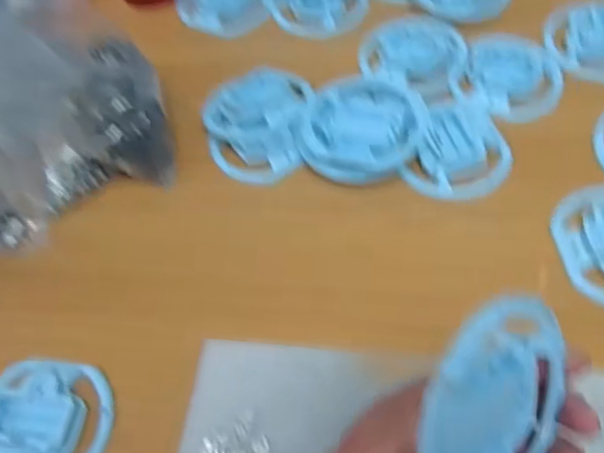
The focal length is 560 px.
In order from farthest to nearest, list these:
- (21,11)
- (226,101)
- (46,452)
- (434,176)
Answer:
(21,11), (226,101), (434,176), (46,452)

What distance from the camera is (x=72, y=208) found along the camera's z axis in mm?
515

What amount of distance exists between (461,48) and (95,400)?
0.456 metres

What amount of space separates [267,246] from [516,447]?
335 mm

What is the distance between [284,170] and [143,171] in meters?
0.125

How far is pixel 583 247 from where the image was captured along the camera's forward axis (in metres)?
0.428

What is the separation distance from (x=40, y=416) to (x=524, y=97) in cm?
47.8

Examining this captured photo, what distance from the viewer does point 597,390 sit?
0.368 m

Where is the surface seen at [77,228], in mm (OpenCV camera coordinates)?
(-207, 2, 523)

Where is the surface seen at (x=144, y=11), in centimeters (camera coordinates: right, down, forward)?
(-19.3, -26.4, 69.6)

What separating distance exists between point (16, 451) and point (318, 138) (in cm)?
32.8

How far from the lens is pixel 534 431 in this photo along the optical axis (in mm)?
275

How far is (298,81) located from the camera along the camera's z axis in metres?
0.531

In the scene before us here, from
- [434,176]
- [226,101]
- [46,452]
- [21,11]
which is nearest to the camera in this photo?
[46,452]

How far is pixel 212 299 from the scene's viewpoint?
57.2cm

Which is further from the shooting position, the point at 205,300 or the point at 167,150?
the point at 205,300

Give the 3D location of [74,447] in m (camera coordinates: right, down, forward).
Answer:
(-0.159, 0.155, 0.395)

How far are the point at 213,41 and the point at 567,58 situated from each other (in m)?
0.425

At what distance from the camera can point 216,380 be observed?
0.397 m

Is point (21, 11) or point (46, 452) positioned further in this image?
point (21, 11)

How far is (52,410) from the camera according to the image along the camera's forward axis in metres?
0.395

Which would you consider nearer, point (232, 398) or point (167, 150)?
point (232, 398)

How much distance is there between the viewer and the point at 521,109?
515mm
